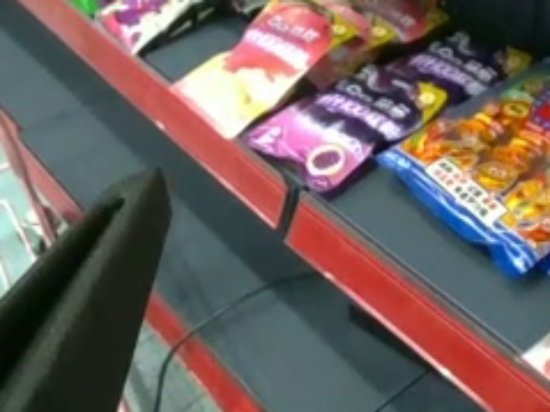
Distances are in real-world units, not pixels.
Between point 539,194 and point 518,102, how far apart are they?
110mm

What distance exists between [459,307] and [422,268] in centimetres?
4.3

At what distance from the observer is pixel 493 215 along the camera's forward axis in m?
0.528

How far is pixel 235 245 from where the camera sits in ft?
3.732

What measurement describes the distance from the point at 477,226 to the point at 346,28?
280 mm

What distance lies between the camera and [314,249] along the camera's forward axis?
61.2 cm

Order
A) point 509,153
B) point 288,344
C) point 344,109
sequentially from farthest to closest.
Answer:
1. point 288,344
2. point 344,109
3. point 509,153

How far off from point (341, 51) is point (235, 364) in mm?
466

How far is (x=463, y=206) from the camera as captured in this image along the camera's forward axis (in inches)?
21.29

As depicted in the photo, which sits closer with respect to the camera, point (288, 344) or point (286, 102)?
point (286, 102)

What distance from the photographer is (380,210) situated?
589 millimetres

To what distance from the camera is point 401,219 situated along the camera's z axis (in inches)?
22.79

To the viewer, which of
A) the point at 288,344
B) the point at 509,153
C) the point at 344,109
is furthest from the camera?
the point at 288,344

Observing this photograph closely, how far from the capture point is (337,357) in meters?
0.974

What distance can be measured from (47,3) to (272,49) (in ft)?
1.126

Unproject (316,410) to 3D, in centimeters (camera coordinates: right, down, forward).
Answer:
(5.5, 25.3, 93.3)

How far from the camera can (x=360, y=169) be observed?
2.040ft

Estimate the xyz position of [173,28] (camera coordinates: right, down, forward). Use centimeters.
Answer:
(-10.1, -18.5, 83.1)

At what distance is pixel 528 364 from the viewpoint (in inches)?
18.51

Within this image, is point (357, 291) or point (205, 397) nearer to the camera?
point (357, 291)

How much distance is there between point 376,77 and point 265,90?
104mm

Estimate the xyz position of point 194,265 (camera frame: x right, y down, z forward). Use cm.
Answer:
(-10.9, 8.8, 112.9)
